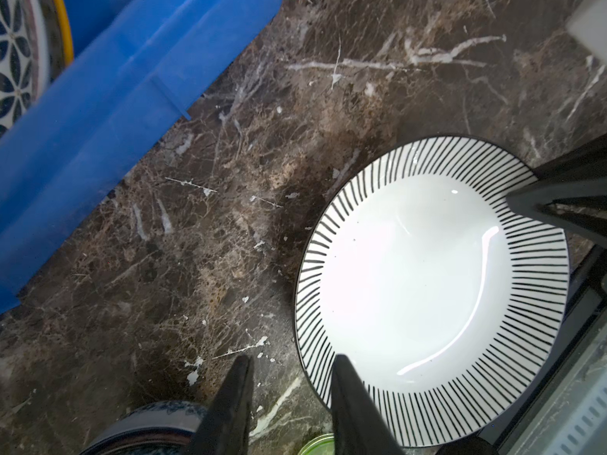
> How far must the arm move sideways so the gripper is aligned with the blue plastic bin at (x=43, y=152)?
Left 75 mm.
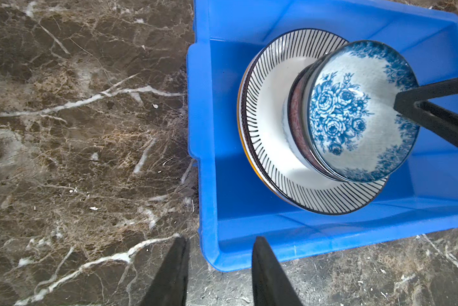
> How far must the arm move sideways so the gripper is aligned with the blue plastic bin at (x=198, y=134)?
Left 15 mm.
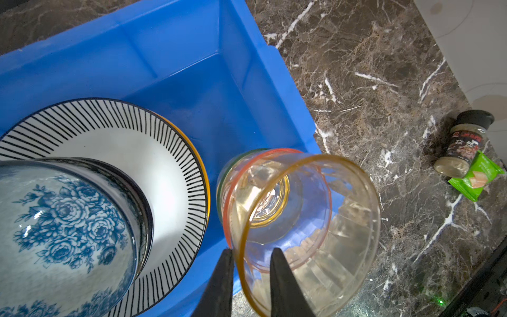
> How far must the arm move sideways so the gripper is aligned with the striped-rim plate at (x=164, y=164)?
Left 97 mm.
